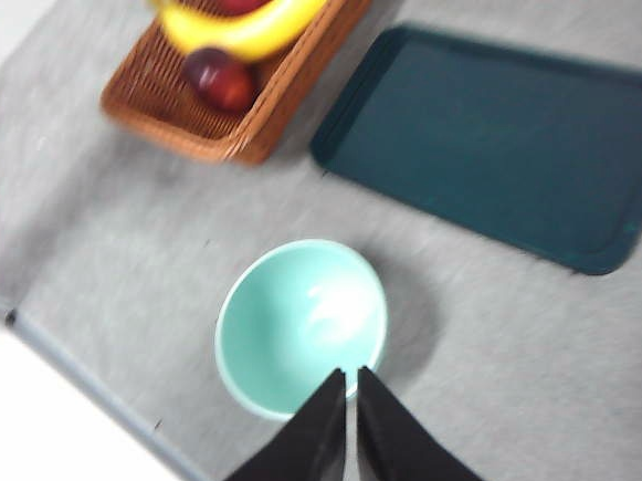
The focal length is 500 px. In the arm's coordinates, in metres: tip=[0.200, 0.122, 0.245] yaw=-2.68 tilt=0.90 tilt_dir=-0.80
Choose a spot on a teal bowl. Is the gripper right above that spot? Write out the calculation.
Teal bowl: pixel (304, 314)
Going straight down, the gripper lands at: (478, 467)
Offset right in the image ≈ -0.117 m
Offset up in the image ≈ 0.111 m
Image right, in the arm's axes = (cos(yaw), sin(yaw)) = (cos(-2.68), sin(-2.68)) = (-0.895, -0.445)
Image up, in the arm's axes = (-sin(yaw), cos(yaw)) = (0.445, -0.895)
Move = offset right × image right + offset up × image up = -0.117 × (-0.895, -0.445) + 0.111 × (0.445, -0.895) = (0.154, -0.047) m
Target = tip + move = (0.200, 0.122) + (0.154, -0.047) = (0.354, 0.075) m
Distance to move = √(0.154² + (-0.047)²) = 0.161 m
Lined up (within 0.02 m)? 0.161 ≥ 0.02, so no
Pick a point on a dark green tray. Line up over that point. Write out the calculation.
Dark green tray: pixel (545, 154)
Going straight down, the gripper lands at: (478, 467)
Offset right in the image ≈ 0.073 m
Offset up in the image ≈ 0.213 m
Image right, in the arm's axes = (cos(yaw), sin(yaw)) = (cos(-2.68), sin(-2.68)) = (-0.895, -0.445)
Image up, in the arm's axes = (-sin(yaw), cos(yaw)) = (0.445, -0.895)
Move = offset right × image right + offset up × image up = 0.073 × (-0.895, -0.445) + 0.213 × (0.445, -0.895) = (0.029, -0.223) m
Target = tip + move = (0.200, 0.122) + (0.029, -0.223) = (0.229, -0.101) m
Distance to move = √(0.029² + (-0.223)²) = 0.225 m
Lined up already (within 0.02 m)? 0.225 ≥ 0.02, so no
